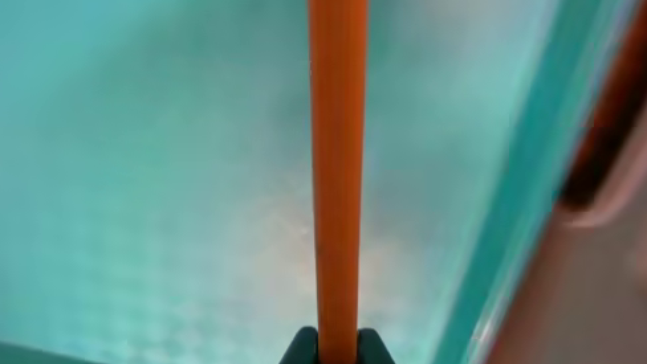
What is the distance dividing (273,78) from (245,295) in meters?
0.100

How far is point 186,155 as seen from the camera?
0.174m

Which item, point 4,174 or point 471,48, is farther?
point 4,174

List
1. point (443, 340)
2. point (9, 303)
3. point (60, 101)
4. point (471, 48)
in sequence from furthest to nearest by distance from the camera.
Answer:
point (9, 303) → point (443, 340) → point (60, 101) → point (471, 48)

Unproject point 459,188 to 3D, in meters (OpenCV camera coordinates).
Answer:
(0.053, 0.003, 0.165)

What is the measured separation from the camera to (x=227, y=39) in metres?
0.155

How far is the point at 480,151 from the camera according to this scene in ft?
0.519

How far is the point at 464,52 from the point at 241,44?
0.078 m

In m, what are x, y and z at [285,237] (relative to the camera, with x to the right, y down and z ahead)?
(-0.016, 0.024, 0.183)

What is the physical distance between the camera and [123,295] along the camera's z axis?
20.6cm

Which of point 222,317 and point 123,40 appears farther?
point 222,317

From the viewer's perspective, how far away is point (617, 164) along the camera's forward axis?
0.151 metres

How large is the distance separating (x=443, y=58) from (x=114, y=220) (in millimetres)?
151

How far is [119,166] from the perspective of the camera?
0.179 metres

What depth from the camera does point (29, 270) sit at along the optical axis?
0.679ft

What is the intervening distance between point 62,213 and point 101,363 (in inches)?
3.50

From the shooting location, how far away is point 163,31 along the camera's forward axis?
0.514 feet

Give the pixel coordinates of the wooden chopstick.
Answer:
(338, 156)
